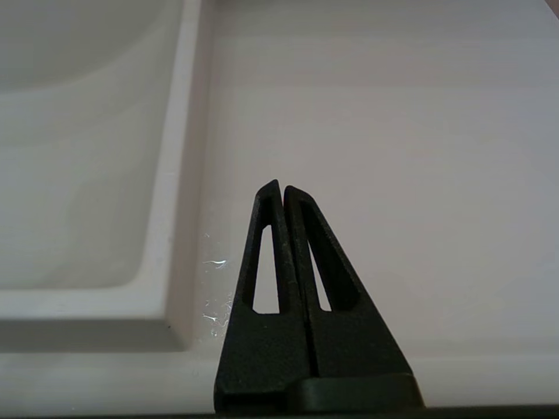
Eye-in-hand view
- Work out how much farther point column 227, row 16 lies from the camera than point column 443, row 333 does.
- 17.2 centimetres
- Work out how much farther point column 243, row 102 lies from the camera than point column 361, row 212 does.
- 5.6 centimetres
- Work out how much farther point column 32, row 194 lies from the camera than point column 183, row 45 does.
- 5.4 centimetres
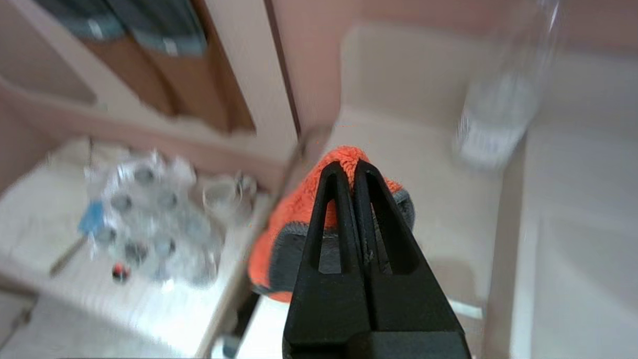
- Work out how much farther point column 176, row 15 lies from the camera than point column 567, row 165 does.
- 11.2 centimetres
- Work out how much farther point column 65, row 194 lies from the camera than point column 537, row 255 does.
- 65.5 centimetres
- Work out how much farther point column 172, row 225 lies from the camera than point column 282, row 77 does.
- 19.3 centimetres
